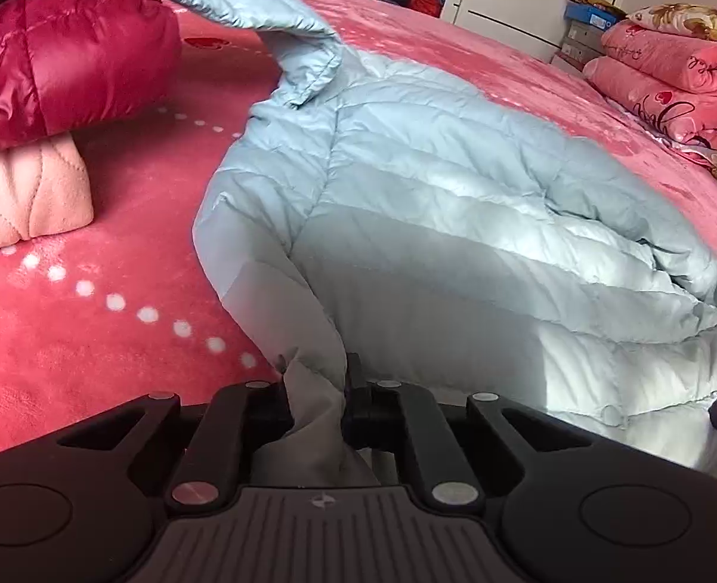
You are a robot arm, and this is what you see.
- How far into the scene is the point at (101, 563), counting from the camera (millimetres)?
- 42 mm
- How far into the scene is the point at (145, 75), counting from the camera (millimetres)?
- 183 mm
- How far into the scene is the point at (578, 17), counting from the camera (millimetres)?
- 1702 mm
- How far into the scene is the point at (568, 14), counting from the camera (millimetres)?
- 1778 mm
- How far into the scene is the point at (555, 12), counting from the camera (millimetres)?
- 1838 mm
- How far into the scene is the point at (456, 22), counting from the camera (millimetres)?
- 1947 mm
